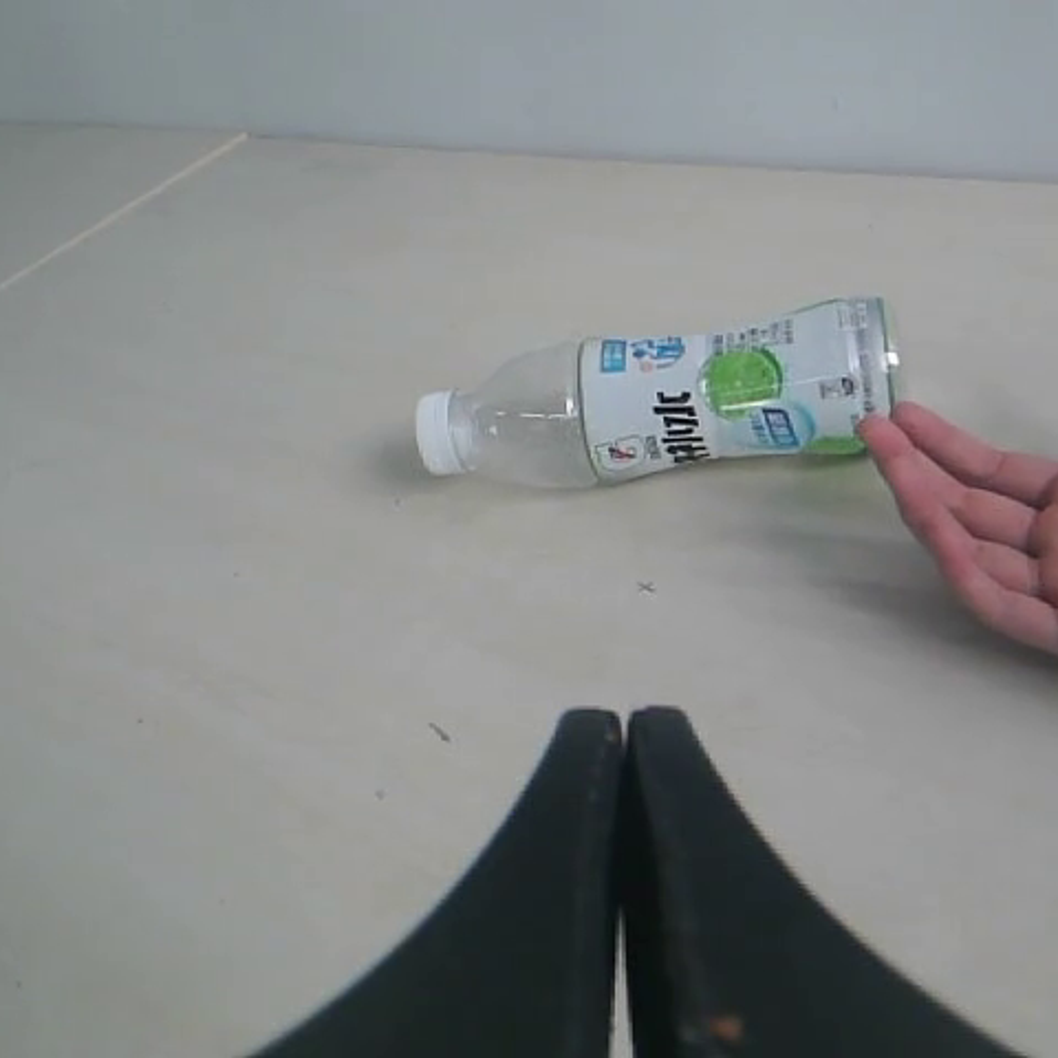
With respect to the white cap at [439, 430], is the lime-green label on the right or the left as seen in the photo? right
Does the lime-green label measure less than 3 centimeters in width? no
